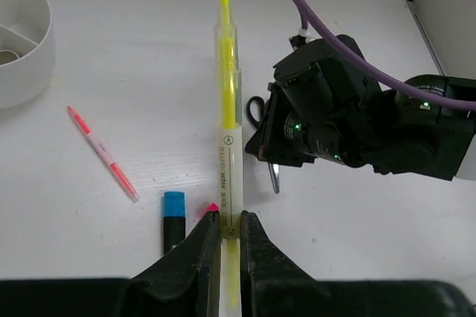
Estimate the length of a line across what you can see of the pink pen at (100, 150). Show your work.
Actual size ≈ 14.7 cm
Edges: (69, 106), (137, 200)
Apparent size = √((137 − 69)² + (200 − 106)²) = 116 px
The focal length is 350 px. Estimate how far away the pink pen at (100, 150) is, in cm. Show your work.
Depth = focal length × actual size ÷ apparent size = 350 × 14.7 ÷ 116 = 44.4 cm
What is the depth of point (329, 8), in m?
0.71
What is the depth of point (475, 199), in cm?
67.7
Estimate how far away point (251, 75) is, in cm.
56.1
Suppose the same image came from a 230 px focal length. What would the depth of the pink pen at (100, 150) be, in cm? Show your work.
Depth = focal length × actual size ÷ apparent size = 230 × 14.7 ÷ 116 = 29.1 cm
